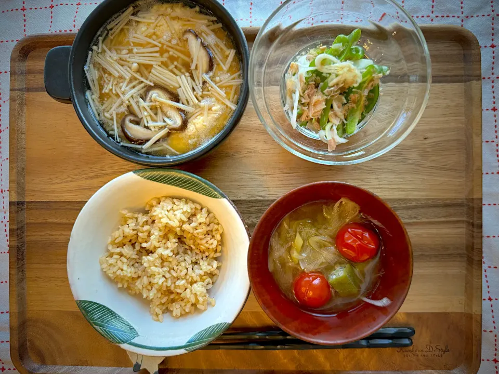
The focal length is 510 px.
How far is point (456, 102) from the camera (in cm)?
40.8
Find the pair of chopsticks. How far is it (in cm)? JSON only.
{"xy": [299, 344], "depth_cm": 39.9}
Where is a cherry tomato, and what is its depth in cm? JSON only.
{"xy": [357, 242], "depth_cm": 36.8}
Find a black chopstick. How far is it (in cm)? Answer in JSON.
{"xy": [313, 347], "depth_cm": 40.2}
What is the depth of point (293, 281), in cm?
38.2
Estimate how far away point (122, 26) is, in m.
0.394
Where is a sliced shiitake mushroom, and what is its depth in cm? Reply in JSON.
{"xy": [136, 130], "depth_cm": 38.9}
